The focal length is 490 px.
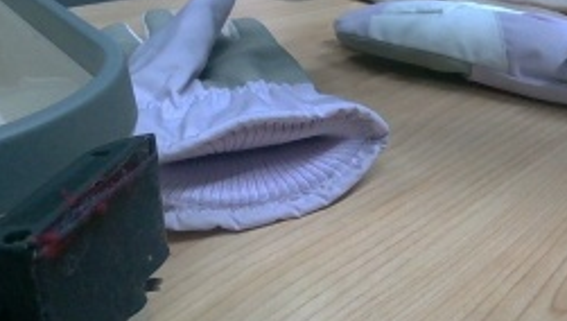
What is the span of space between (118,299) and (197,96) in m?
0.158

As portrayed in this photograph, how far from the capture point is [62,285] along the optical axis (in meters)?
0.064

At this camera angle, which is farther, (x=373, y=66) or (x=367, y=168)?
(x=373, y=66)

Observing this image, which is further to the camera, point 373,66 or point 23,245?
point 373,66

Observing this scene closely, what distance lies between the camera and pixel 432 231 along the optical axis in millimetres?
197

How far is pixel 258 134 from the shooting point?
0.641 feet

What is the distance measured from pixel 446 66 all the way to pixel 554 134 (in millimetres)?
81

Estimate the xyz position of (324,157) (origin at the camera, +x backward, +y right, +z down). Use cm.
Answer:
(-21.5, 1.8, -0.2)

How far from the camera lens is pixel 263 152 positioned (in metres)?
0.212

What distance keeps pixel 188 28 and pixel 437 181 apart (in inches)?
6.05

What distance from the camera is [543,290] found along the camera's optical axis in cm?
16.9

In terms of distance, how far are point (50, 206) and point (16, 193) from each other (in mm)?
20

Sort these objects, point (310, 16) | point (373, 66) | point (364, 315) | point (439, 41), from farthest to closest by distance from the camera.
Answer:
point (310, 16)
point (373, 66)
point (439, 41)
point (364, 315)

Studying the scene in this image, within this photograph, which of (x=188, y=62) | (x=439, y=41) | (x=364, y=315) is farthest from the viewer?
(x=439, y=41)

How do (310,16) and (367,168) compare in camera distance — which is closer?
(367,168)

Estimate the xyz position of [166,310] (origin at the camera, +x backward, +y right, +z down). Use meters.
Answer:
(-0.169, -0.038, 0.050)

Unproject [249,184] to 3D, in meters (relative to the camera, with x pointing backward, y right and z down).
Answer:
(-0.205, -0.013, 0.010)

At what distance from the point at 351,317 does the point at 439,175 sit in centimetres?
9.7

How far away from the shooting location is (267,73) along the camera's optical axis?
10.38 inches

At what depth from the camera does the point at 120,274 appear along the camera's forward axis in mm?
79

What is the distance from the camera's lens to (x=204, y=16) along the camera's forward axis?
0.278 meters

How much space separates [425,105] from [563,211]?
4.38 inches

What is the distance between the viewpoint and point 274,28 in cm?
41.8
